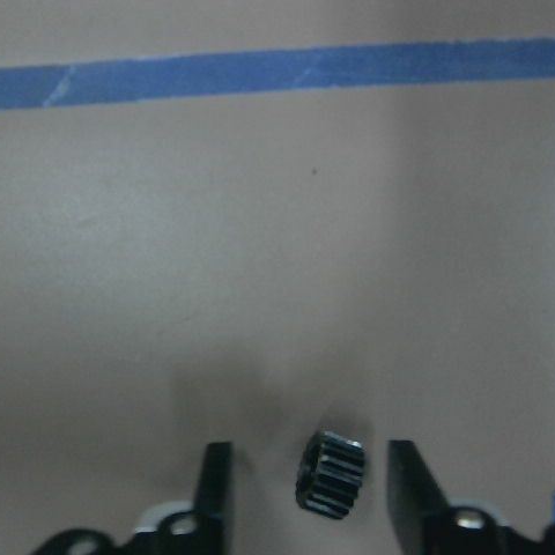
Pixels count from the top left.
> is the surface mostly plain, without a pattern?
yes, it's mostly plain
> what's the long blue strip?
a strip of tape
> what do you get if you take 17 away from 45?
28
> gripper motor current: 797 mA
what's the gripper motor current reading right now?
797 mA
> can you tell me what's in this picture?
a small dark ridged gear sits on a plain greyish surface between two black gripper fingers, with a strip of blue tape running across the top.
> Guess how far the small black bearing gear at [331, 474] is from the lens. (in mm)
149
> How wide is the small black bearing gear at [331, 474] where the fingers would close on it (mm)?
19
